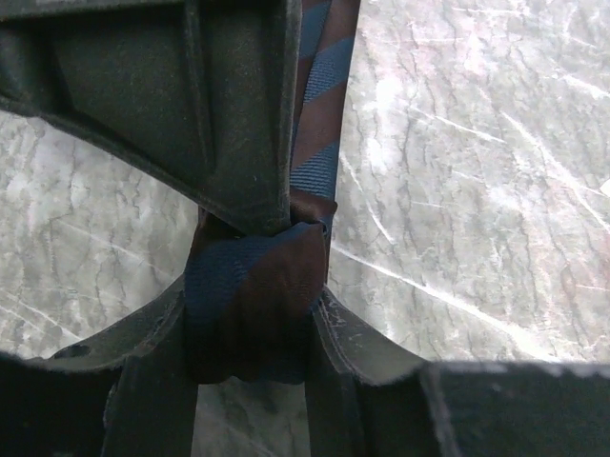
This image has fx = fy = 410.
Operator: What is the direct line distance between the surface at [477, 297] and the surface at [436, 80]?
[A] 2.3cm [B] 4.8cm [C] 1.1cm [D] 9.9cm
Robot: D
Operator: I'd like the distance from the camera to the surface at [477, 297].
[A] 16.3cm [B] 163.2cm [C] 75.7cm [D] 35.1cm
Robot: A
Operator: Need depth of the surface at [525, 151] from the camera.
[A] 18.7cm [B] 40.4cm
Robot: A
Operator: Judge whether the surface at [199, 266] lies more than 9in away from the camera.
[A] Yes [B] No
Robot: B
